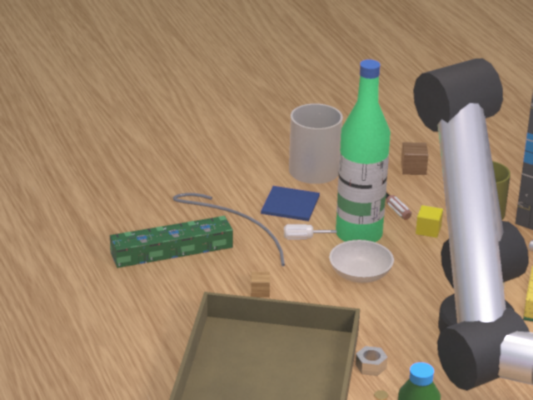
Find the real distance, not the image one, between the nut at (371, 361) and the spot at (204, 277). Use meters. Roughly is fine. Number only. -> 0.3
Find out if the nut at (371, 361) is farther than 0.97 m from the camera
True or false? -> True
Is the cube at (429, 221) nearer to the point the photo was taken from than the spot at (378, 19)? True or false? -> True
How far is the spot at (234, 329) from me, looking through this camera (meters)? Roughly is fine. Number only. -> 2.1
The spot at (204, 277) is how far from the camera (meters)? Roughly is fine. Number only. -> 2.3
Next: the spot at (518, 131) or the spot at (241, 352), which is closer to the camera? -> spot at (241, 352)
